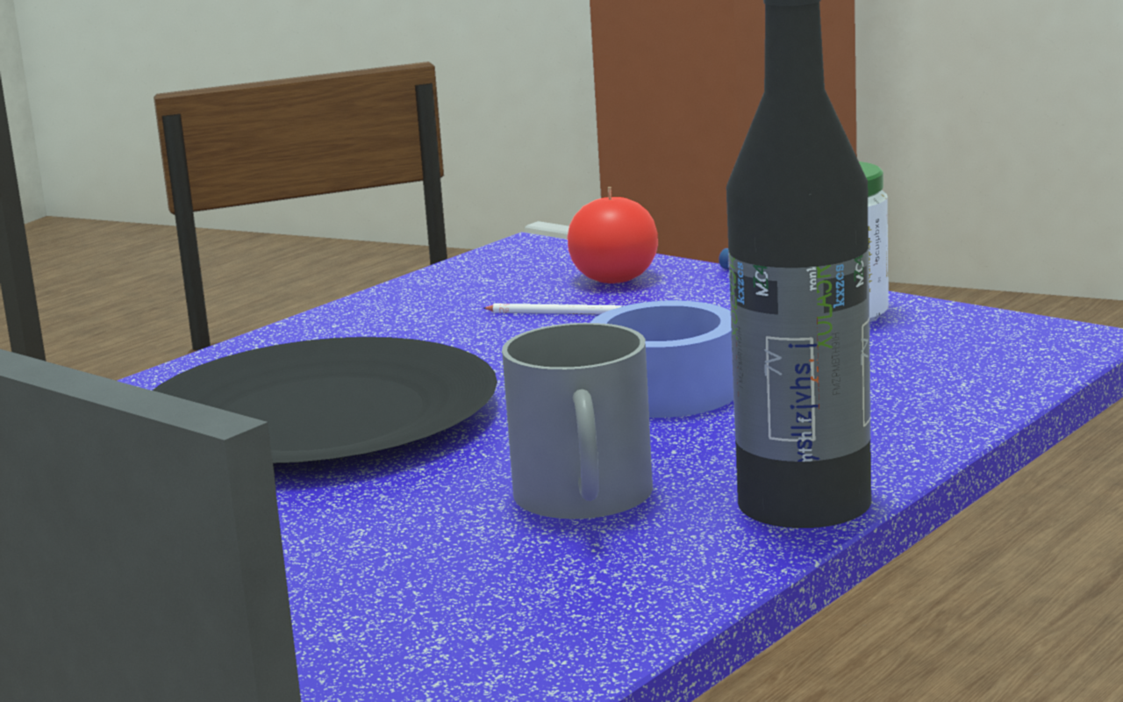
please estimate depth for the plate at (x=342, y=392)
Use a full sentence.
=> The z-distance from the camera to the plate at (x=342, y=392) is 1.30 metres.
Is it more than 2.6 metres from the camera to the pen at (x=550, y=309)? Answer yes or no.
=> no
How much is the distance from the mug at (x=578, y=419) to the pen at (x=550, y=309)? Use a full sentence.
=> Taking depth into account, the mug at (x=578, y=419) and the pen at (x=550, y=309) are 0.42 metres apart.
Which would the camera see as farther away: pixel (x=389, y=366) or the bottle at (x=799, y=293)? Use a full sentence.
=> Between pixel (x=389, y=366) and the bottle at (x=799, y=293), the one lying at greater depth is pixel (x=389, y=366).
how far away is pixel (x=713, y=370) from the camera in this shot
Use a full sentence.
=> In this image, the depth of pixel (x=713, y=370) is roughly 1.23 metres.
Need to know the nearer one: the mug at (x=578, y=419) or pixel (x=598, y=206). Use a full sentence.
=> Of pixel (x=598, y=206) and the mug at (x=578, y=419), the one nearer the lens is the mug at (x=578, y=419).
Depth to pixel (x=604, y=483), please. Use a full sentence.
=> The range from the camera to pixel (x=604, y=483) is 1.08 metres.
